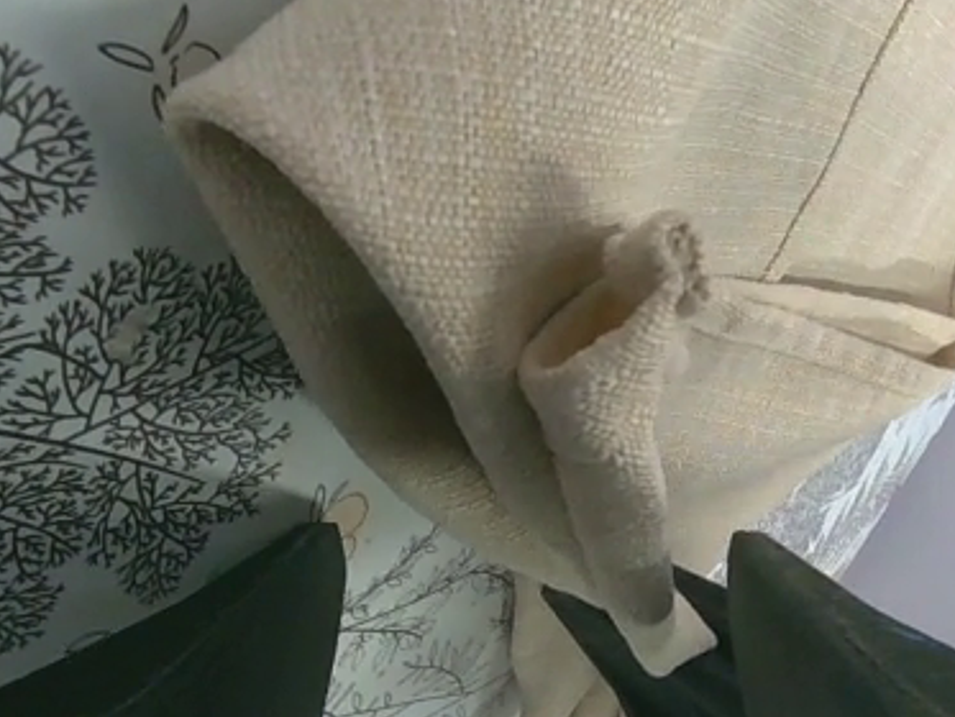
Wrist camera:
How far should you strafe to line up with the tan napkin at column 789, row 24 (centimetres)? 4.2 to the right
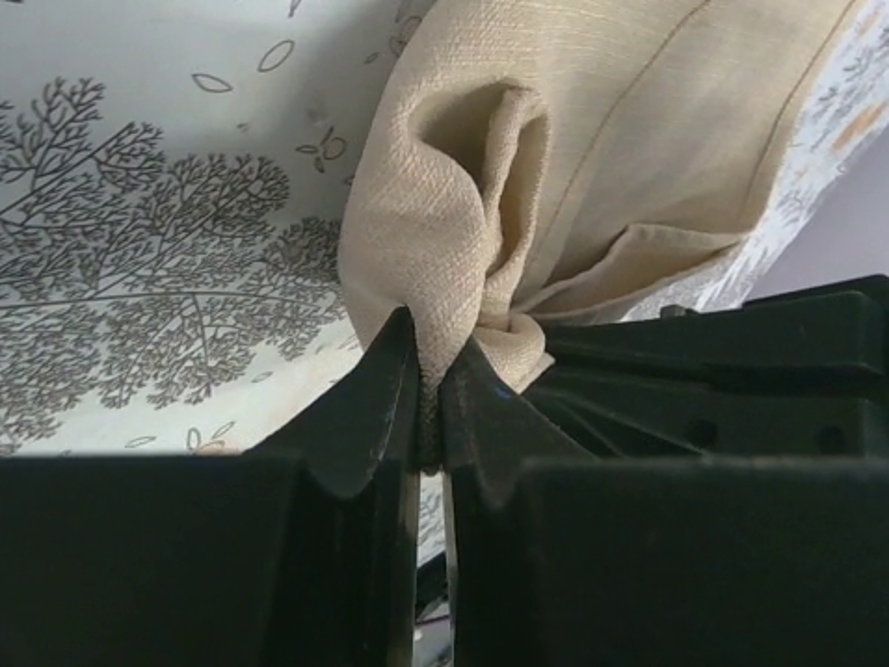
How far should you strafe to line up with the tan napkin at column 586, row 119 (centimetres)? 4.3 to the right
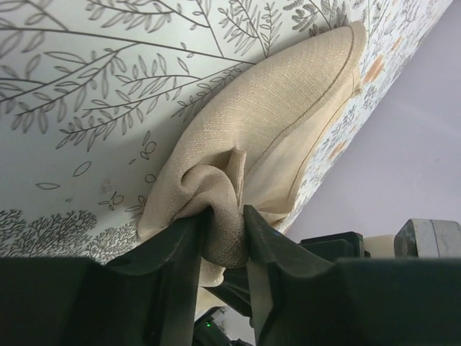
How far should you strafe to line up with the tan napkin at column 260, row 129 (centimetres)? 2.2 to the right
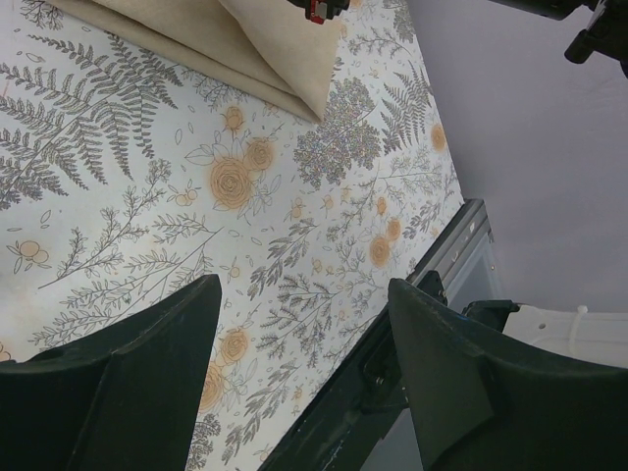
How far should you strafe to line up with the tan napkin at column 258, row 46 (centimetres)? 4.0 to the left
